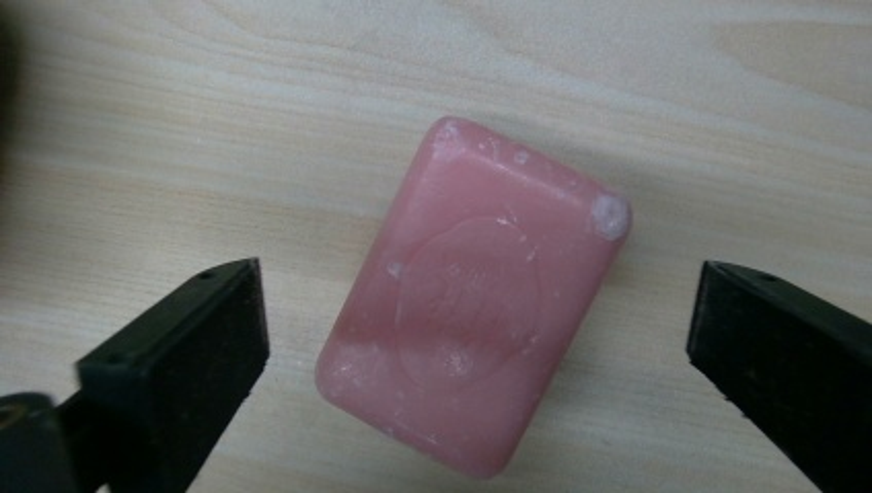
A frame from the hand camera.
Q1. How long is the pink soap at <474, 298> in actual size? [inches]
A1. 2.9 inches.

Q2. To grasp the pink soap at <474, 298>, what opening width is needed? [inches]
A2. 2.0 inches.

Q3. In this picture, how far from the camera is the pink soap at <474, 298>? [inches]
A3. 4.0 inches.

